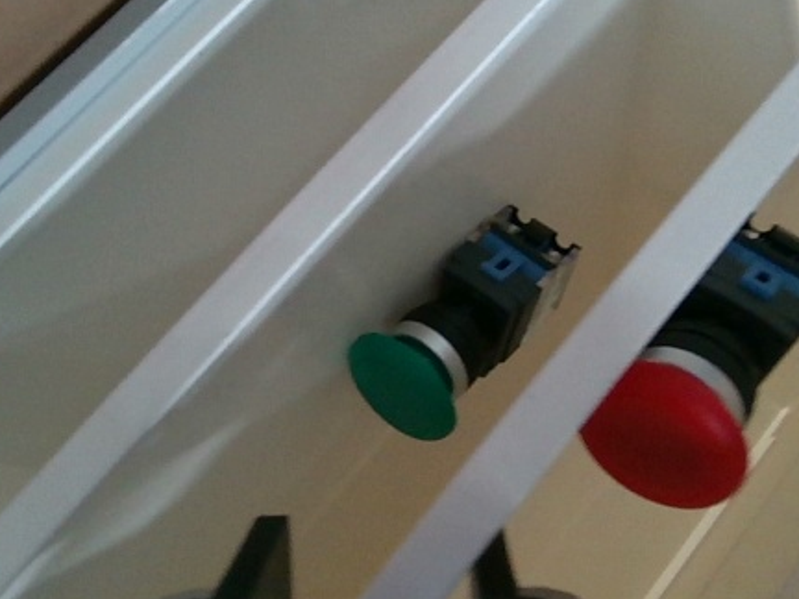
Does the green-capped button at 402,379 span more than 0.09 metres in width?
Answer:
no
The green-capped button at 402,379 is the destination. Which way should the red-capped button at 661,433 be pushed: left or right?
Answer:
left
